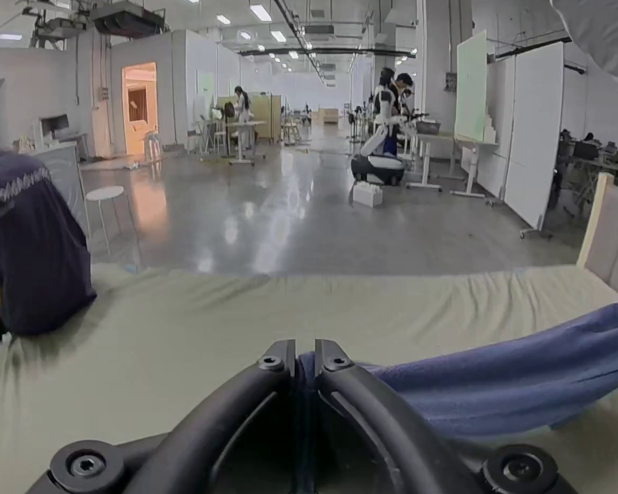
In the comparison between the point at (127,295) and the point at (551,175), the closer to the camera is the point at (127,295).
Seen from the camera, the point at (478,264) lies at a depth of 1.95 m.
From the camera's viewpoint, the closer of the point at (121,38) and the point at (253,177) is the point at (253,177).
